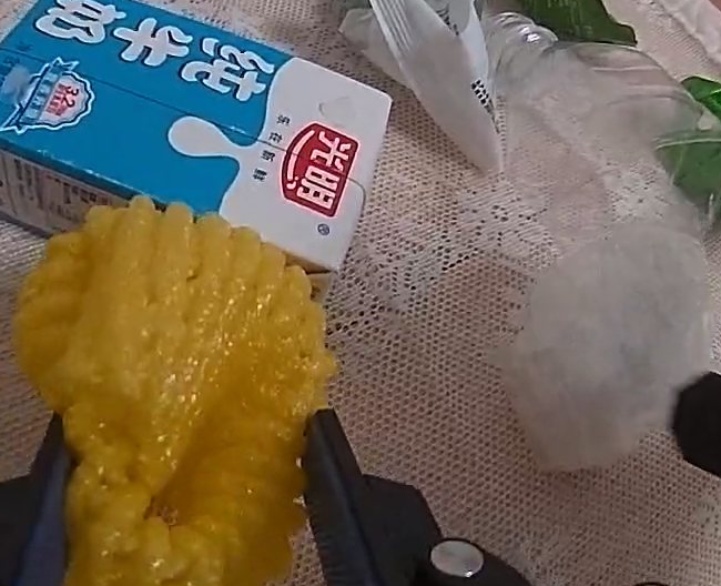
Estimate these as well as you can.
lens-to-pixel [188, 293] distance (inches) = 4.6
viewer distance to pixel [650, 458] (inches) = 8.0
nearer item, pixel [503, 129] vs pixel [97, 203] = pixel [97, 203]
Euclidean pixel [679, 57]–pixel [162, 421] (inches) = 13.6
nearer to lens (pixel [679, 57] / pixel [107, 12]) = pixel [107, 12]
lens-to-pixel [162, 421] distance (inches) = 4.0
range pixel [650, 458] to pixel [97, 203] (inches) = 7.1
measured distance pixel [503, 129] to pixel [107, 12] (inches) = 6.0
